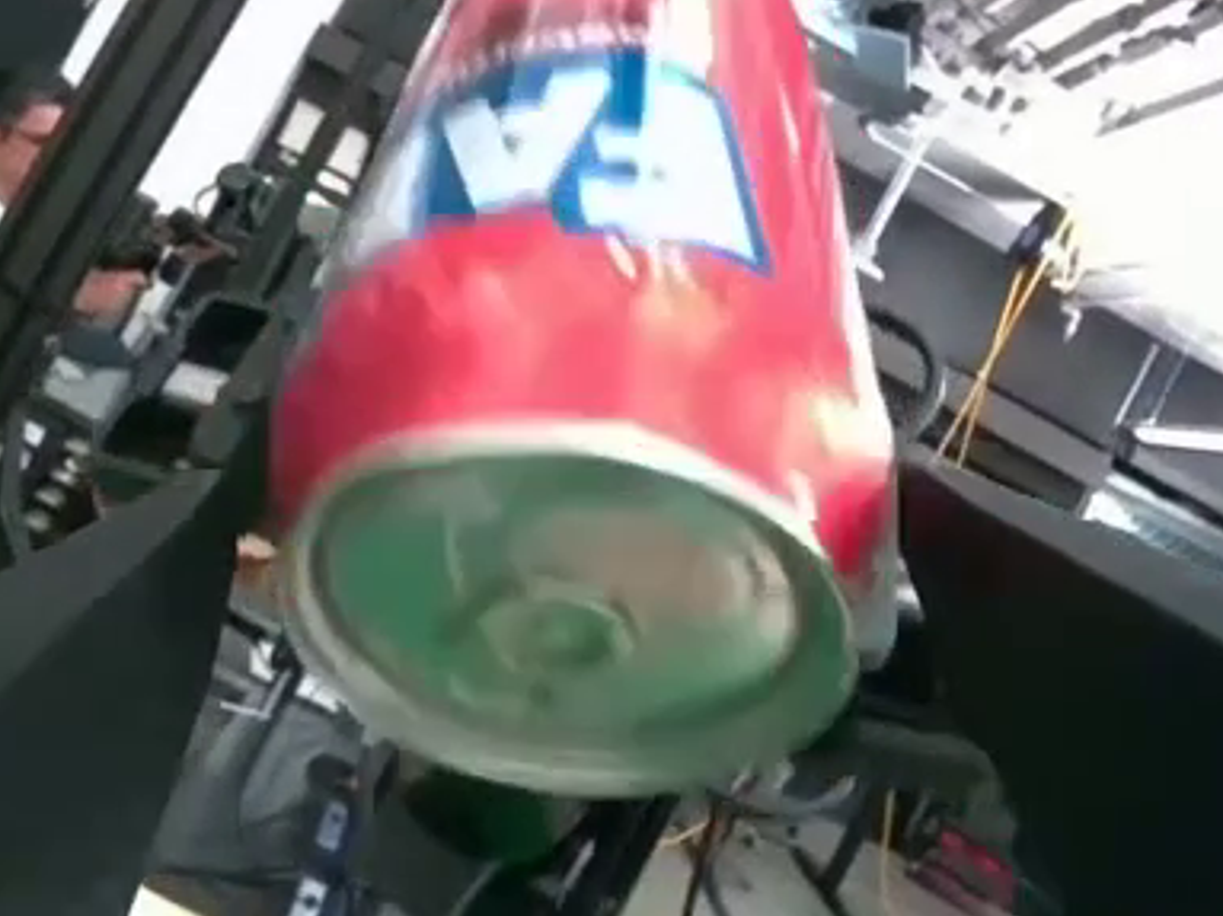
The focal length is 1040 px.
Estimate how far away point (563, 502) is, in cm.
9.2
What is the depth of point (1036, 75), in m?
3.479
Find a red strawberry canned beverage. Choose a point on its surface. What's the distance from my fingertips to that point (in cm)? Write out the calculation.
Where the fingertips would meet: at (594, 524), depth ~ 10.9 cm
Red strawberry canned beverage: at (582, 429), depth ~ 8.8 cm
Ahead = object depth - fingertip depth = 8.8 - 10.9 = -2.1 cm
Right of the fingertips ~ -0.3 cm
Down from the fingertips ~ -1.2 cm
Total distance = sqrt(ahead**2 + right**2 + down**2) = sqrt((-2.1)**2 + (-0.3)**2 + (-1.2)**2) = 2.4 cm
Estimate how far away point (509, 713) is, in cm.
11.2
